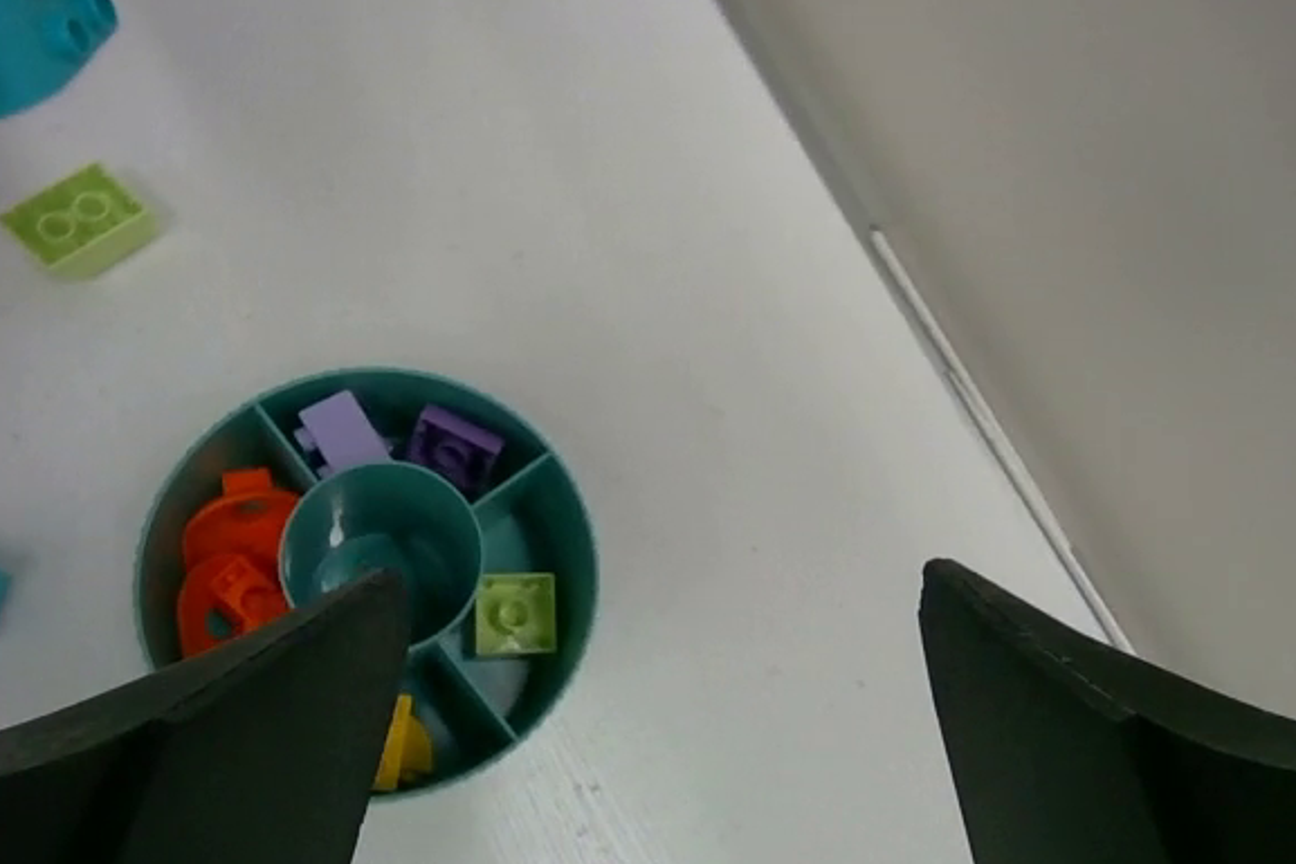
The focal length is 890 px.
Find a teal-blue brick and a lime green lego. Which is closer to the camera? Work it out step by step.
Teal-blue brick: at (43, 14), depth ≈ 19.5 cm
Lime green lego: at (77, 227), depth ≈ 37.4 cm
Compare the depths: 19.5 < 37.4
Closer to the camera: teal-blue brick
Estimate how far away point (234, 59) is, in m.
0.439
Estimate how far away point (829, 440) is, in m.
0.487
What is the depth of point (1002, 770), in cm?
11.0
